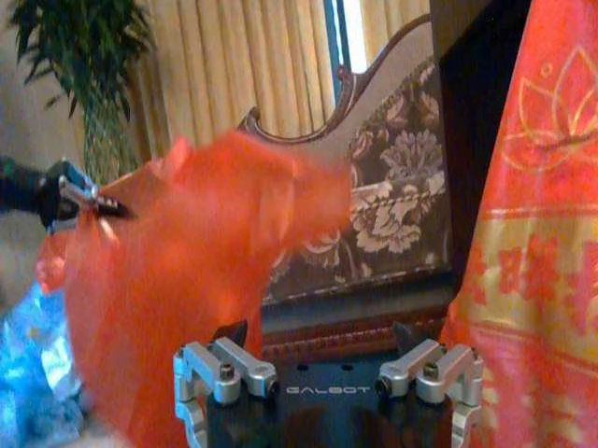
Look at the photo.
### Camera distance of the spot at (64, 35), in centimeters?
177.8 cm

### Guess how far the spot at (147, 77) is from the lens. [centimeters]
248.9 cm

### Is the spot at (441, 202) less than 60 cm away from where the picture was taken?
No

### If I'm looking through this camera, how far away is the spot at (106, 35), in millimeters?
1870 mm

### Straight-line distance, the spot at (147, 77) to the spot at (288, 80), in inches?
46.4 in

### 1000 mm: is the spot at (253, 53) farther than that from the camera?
Yes

